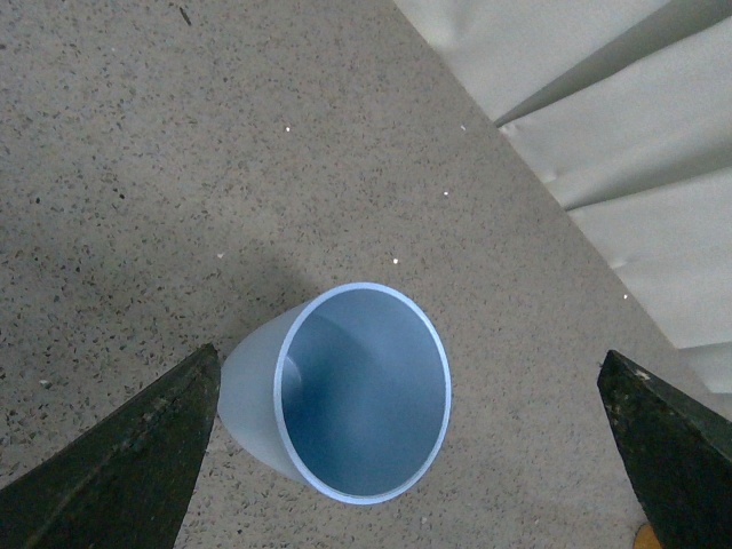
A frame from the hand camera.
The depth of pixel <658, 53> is 0.327 meters.
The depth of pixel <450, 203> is 0.377 meters.
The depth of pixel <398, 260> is 0.329 meters.
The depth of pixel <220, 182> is 0.260 meters.
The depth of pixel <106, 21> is 0.242 meters.
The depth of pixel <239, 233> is 0.259 meters.
